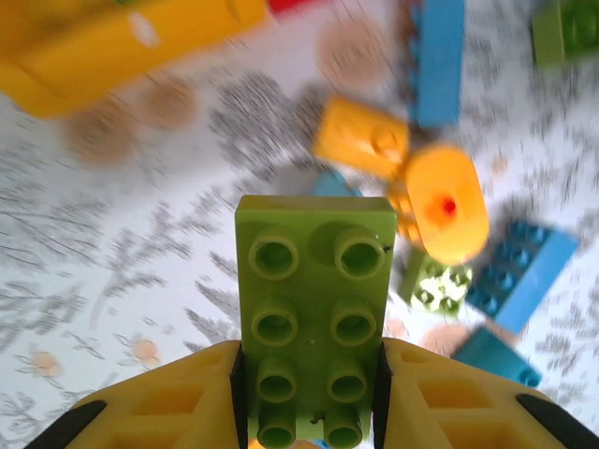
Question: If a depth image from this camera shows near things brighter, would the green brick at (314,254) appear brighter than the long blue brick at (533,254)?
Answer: yes

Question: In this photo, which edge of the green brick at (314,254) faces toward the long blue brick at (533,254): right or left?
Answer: right

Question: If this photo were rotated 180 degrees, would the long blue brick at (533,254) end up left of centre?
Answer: yes

